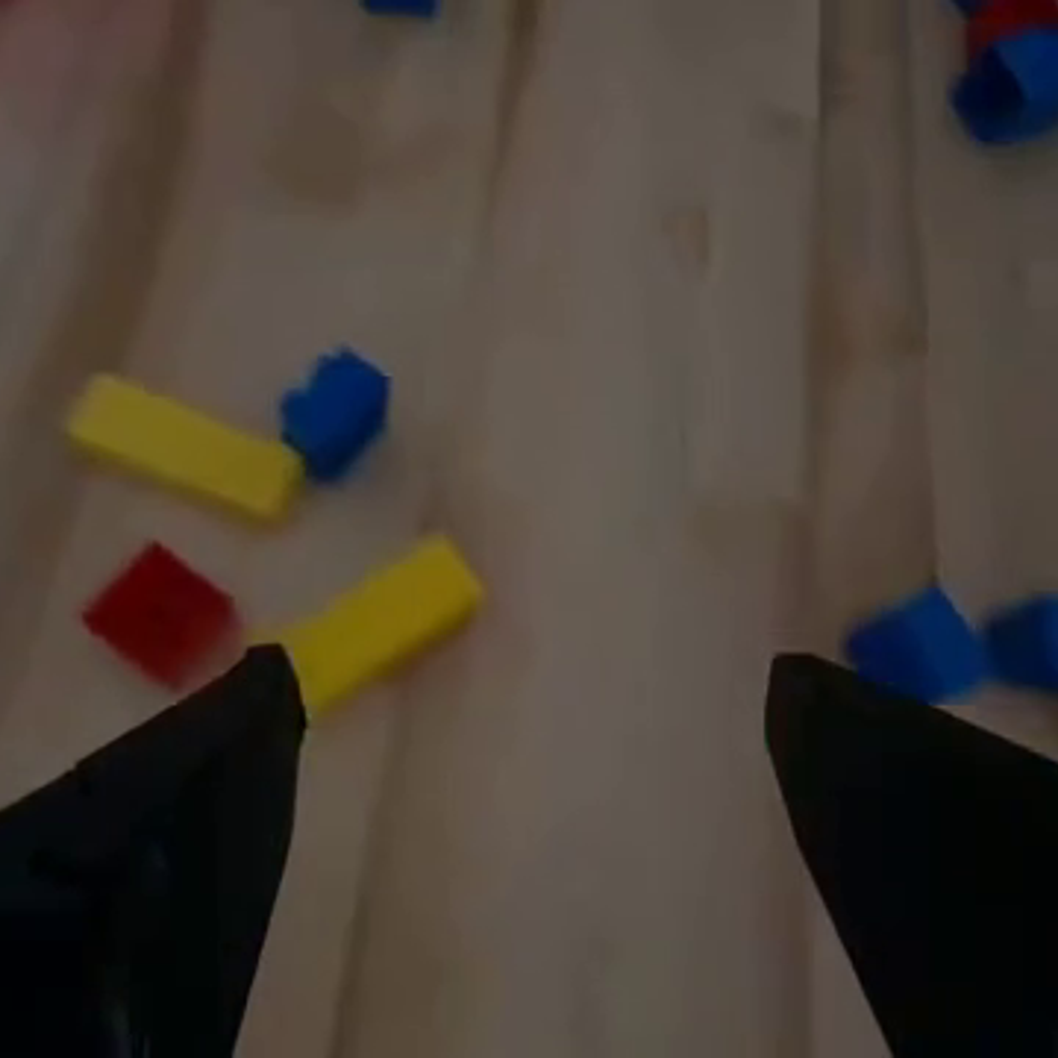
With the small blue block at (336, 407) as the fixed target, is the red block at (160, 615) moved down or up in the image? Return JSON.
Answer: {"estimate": "up"}
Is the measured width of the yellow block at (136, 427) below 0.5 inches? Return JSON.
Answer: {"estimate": false}
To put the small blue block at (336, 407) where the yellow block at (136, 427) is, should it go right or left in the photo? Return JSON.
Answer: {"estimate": "left"}
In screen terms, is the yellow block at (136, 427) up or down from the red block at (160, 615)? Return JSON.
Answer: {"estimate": "up"}
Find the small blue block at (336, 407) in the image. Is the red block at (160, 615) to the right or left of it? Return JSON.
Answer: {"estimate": "left"}
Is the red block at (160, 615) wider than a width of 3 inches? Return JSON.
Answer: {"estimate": false}
